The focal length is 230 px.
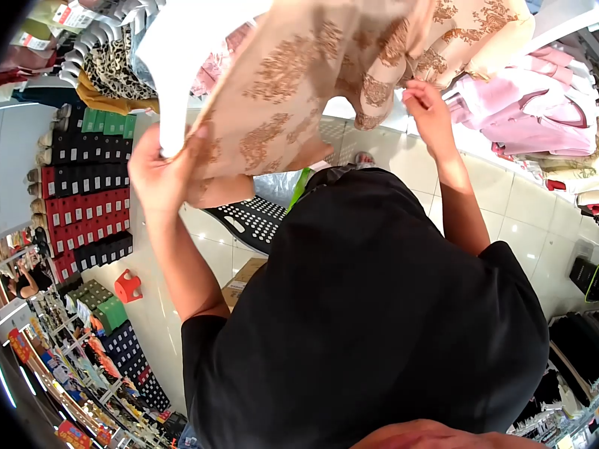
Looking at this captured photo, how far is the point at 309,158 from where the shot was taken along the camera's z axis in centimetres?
63.1

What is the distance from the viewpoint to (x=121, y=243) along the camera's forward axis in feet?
5.41

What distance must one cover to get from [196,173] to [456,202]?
390mm

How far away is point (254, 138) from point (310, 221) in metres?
0.16

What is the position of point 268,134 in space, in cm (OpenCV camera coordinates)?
(-5.5, -15.3, 37.1)

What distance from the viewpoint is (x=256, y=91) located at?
21.9 centimetres

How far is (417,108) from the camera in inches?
11.58

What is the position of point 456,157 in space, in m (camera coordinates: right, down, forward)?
(0.243, -0.104, 0.287)

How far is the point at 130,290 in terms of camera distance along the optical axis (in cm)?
185.7

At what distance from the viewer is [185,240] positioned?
0.954 feet

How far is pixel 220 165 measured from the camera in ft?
0.97

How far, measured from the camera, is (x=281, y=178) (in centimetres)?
127.1

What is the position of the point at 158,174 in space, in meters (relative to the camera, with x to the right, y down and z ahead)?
(-0.145, -0.049, 0.201)

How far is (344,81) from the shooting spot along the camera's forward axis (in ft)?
1.48
